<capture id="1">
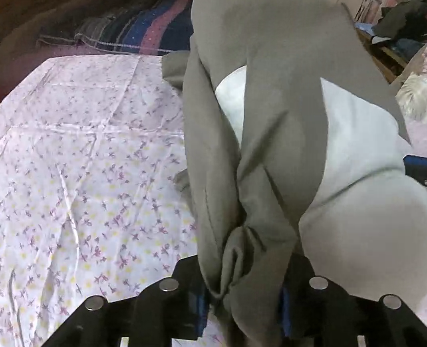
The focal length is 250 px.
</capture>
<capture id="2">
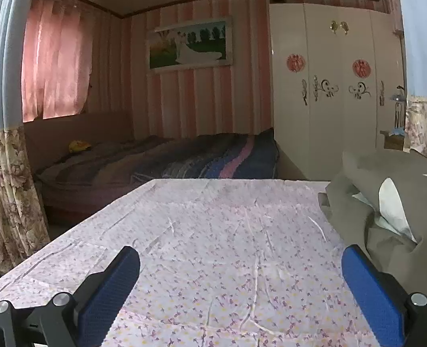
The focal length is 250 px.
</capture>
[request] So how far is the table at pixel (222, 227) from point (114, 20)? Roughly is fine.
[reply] 402 cm
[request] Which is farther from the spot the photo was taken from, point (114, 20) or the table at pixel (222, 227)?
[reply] Point (114, 20)
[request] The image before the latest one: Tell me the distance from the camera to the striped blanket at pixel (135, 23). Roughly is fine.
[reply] 101 cm
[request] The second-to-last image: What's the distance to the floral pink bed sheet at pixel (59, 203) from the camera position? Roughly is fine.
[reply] 16 cm
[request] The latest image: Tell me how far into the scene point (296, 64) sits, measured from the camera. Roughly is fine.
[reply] 242 cm
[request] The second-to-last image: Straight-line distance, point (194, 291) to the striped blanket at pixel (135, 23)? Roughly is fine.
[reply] 128 cm
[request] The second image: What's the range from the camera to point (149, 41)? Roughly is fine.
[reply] 335 cm
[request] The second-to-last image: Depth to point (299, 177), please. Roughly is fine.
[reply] 12 cm
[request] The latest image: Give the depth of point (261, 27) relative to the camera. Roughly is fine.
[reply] 290 cm
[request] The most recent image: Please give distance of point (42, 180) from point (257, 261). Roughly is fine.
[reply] 223 cm
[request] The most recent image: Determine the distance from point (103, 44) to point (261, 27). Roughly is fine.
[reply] 227 cm
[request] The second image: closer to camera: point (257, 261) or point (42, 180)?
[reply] Point (257, 261)
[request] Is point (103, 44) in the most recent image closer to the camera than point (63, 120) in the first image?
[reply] No
